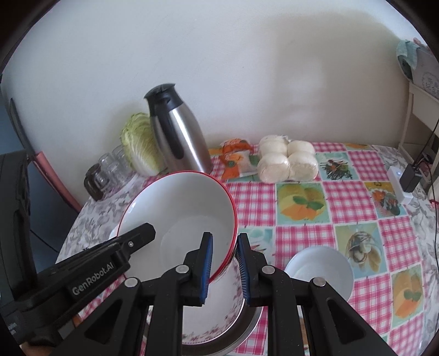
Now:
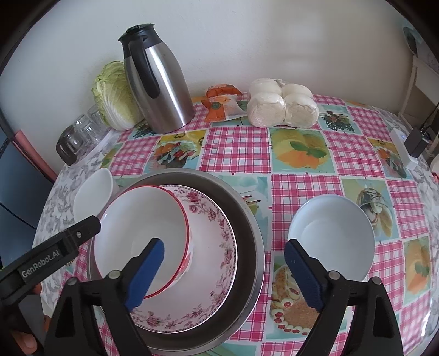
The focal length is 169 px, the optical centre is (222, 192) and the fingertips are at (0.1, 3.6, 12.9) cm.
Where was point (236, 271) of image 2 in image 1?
[244, 301]
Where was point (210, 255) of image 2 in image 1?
[225, 290]
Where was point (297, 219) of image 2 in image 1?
[292, 264]
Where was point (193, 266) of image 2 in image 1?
[212, 298]
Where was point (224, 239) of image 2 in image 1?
[237, 279]
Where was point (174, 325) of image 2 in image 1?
[197, 338]
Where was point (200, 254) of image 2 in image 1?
[217, 291]
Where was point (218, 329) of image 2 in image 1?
[229, 341]
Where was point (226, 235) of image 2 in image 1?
[238, 276]
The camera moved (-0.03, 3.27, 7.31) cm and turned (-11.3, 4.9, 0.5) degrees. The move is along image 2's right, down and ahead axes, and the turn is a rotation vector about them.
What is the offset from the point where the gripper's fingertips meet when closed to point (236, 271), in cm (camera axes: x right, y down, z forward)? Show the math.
Same point in image 1: (244, 301)
Lens distortion: too large to triangulate
Depth ≈ 15.2 cm
Right of the camera ≈ 1.3 cm
Down from the camera ≈ 7.7 cm
Offset = (right, down, depth) - fingertips = (1.3, 7.7, 15.2) - (0.1, 3.6, 12.9) = (1.2, 4.1, 2.3) cm
Is that point where the fingertips would close? no
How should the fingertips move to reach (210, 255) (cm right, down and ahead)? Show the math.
Same point in image 1: (225, 290)
Lens distortion: too large to triangulate
Depth ≈ 18.7 cm
Right of the camera ≈ -1.4 cm
Down from the camera ≈ 7.2 cm
Offset = (right, down, depth) - fingertips = (-1.4, 7.2, 18.7) - (0.1, 3.6, 12.9) = (-1.5, 3.6, 5.8) cm
Is that point where the fingertips would close? no
